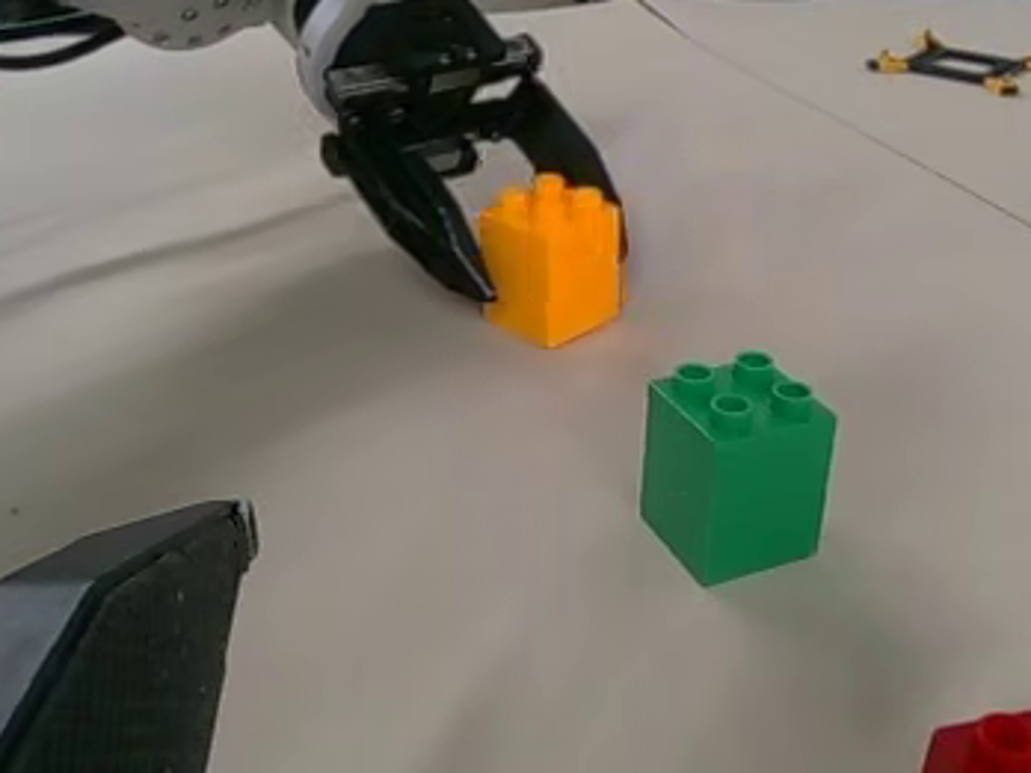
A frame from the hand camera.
> If I flick the green cube seen at <736, 460> sideways toward whichever left-or-right border of the image is farthest, does it go left or right?
left
> Starting your eye at the green cube seen at <736, 460> in the image and moving it to the orange-yellow cube seen at <552, 238>, does your gaze move left or right?
left
> If you convert top-origin pixel y to y-up coordinates using y' = height - y, which has the larger y', the green cube seen at <736, 460> or the orange-yellow cube seen at <552, 238>?
the orange-yellow cube
